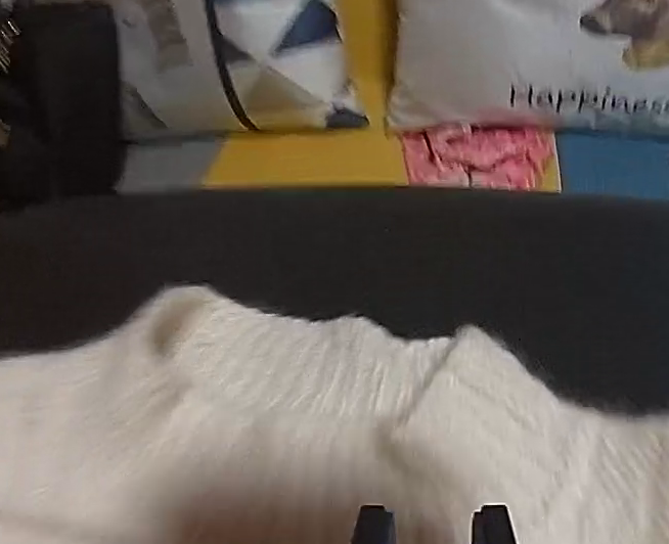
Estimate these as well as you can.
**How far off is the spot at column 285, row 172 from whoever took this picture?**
Somewhere near 66.2 cm.

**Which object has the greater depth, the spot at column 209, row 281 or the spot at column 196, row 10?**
The spot at column 196, row 10 is further away.

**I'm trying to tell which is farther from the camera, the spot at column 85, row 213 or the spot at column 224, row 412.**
The spot at column 85, row 213 is further away.

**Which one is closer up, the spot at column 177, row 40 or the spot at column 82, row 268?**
That's the spot at column 82, row 268.

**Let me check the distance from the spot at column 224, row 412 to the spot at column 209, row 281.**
It comes to 8.0 cm.

